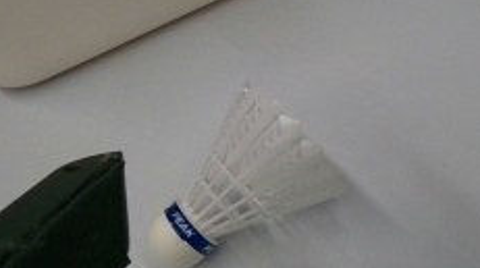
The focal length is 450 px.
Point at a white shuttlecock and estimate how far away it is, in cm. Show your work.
Pixel: (267, 175)
Edges: (155, 252), (300, 133)
Apparent size = √((300 - 155)² + (252 - 133)²) = 188 px
Actual size ≈ 7.4 cm
Distance from the camera = focal length × actual size / apparent size = 450 × 7.4 / 188 = 17.7 cm
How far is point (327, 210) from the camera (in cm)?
19.9
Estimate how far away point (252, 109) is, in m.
0.174
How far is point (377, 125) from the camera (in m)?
0.229
